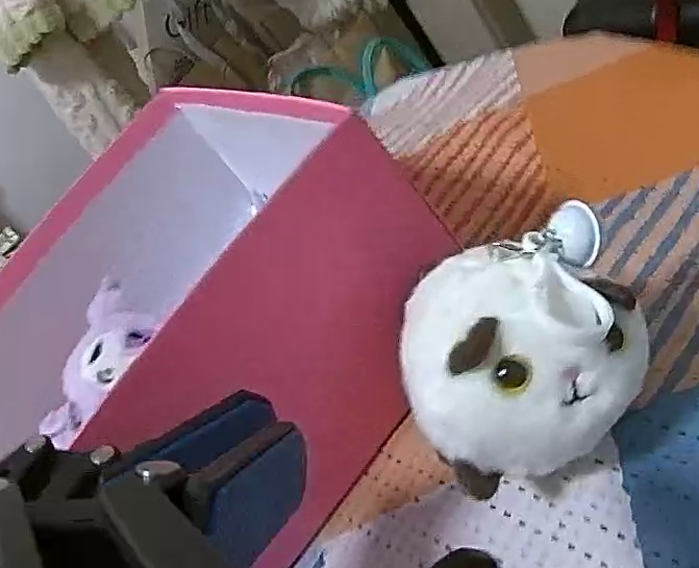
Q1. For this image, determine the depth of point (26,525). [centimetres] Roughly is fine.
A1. 8

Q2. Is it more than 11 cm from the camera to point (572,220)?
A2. Yes

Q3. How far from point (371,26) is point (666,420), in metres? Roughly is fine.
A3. 1.18

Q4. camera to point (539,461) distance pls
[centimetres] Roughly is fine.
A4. 22

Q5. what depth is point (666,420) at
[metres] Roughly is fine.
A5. 0.24

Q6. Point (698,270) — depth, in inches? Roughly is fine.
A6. 11

